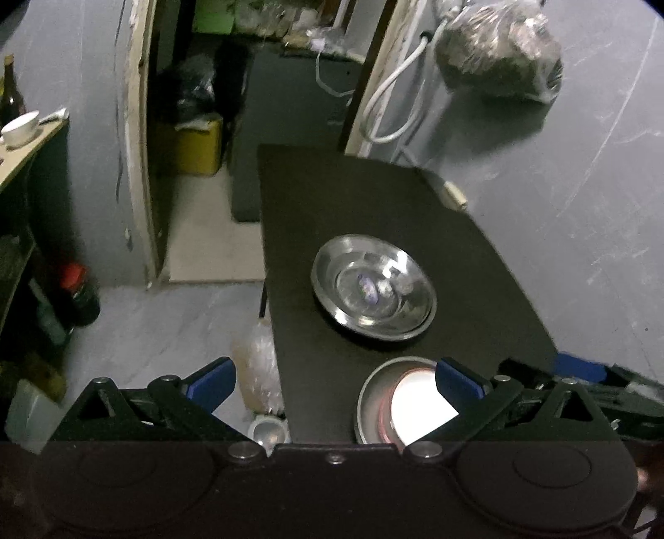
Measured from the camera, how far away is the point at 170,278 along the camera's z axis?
1187mm

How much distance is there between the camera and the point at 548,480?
3.9cm

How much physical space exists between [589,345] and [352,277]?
0.42m

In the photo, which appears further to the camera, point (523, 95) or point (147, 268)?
point (147, 268)

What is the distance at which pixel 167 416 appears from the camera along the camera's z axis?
0.07m

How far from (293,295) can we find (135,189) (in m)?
0.81

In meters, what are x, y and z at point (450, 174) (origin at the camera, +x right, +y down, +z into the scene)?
(0.295, -0.285, 0.728)

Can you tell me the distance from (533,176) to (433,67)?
487 millimetres

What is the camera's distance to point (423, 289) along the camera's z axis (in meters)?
0.40

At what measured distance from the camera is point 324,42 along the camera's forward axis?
41.73 inches

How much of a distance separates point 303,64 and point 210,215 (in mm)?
896

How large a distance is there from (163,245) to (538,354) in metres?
1.40

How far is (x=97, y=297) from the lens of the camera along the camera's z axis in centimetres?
99.8

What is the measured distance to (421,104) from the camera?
2.601 ft

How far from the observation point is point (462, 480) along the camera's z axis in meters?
0.05

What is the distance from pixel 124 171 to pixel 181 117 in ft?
2.76

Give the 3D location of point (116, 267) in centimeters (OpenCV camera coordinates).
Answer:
(-87.6, -6.8, 101.5)

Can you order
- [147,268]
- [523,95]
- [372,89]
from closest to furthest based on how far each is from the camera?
[523,95], [372,89], [147,268]

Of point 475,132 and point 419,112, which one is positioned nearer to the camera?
point 475,132

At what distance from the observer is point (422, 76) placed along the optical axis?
754mm

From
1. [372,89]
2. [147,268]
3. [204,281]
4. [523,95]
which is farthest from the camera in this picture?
[204,281]

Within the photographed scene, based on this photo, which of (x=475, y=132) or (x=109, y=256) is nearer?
(x=475, y=132)

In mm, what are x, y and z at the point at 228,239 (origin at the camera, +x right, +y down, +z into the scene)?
(-516, -215, 1426)
